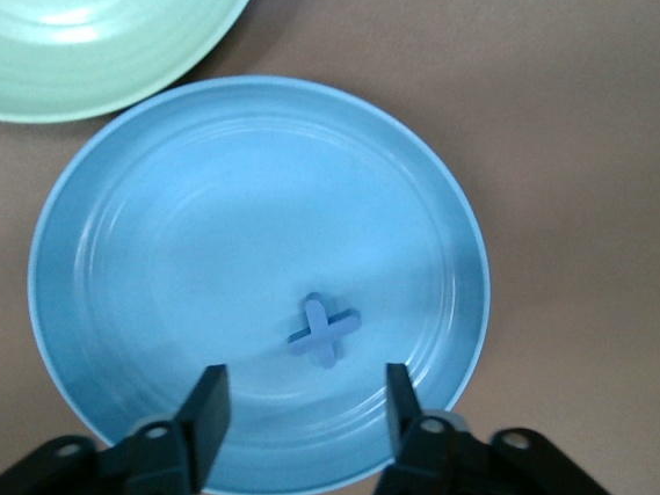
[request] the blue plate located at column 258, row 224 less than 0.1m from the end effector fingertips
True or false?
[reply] True
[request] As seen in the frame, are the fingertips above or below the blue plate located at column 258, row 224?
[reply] Below
